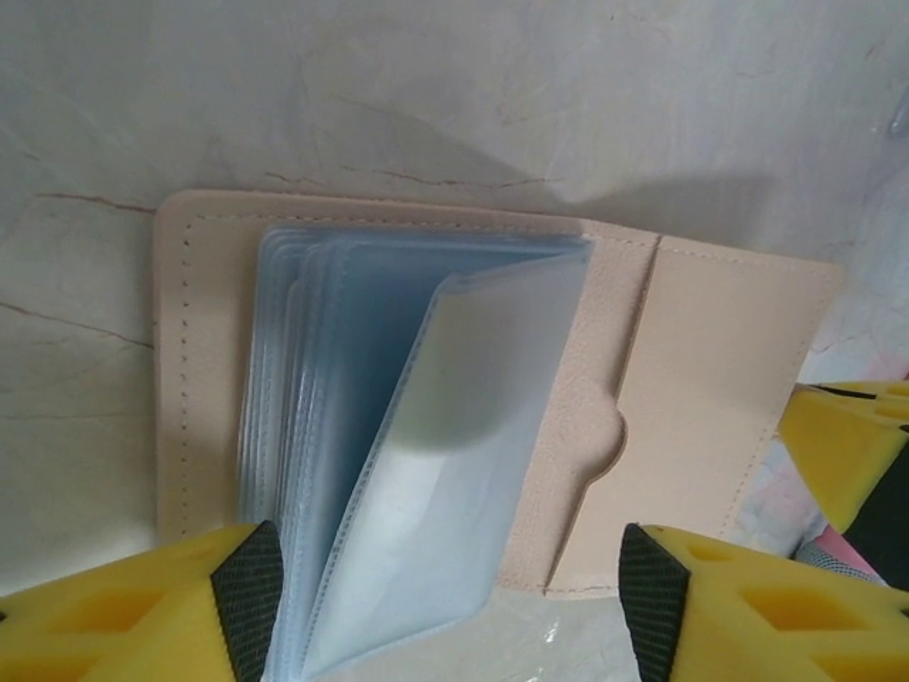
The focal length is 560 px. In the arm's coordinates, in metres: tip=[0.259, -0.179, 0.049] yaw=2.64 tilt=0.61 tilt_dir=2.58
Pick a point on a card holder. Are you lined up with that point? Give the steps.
Card holder: pixel (405, 355)
Spot straight below the gripper: (391, 488)
Gap right in the picture ≈ 0.007 m
Gap up in the picture ≈ 0.025 m
Picture right, in the arm's axes = (cos(yaw), sin(yaw)) = (cos(2.64), sin(2.64)) = (-0.877, 0.481)
Picture up, in the arm's axes = (-sin(yaw), cos(yaw)) = (-0.481, -0.877)
Move = gap right × picture right + gap up × picture up = 0.007 × (-0.877, 0.481) + 0.025 × (-0.481, -0.877) = (-0.018, -0.019) m
Goal = tip + move = (0.259, -0.179) + (-0.018, -0.019) = (0.241, -0.198) m
Length of the move = √((-0.018)² + (-0.019)²) = 0.026 m
Lined up (within 0.02 m)? 0.026 ≥ 0.02, so no
